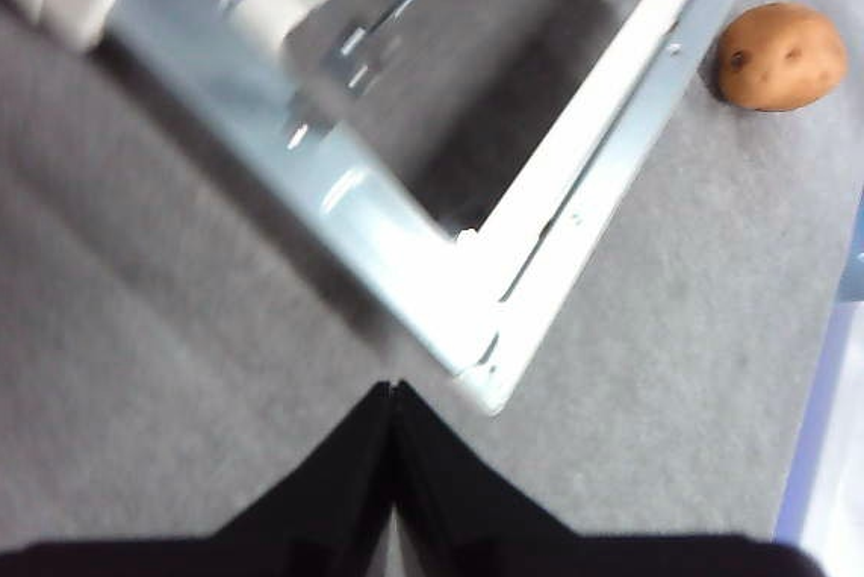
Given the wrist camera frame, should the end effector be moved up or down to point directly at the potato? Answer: Up
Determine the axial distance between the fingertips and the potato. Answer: 30.4 cm
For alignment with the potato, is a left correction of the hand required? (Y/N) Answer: N
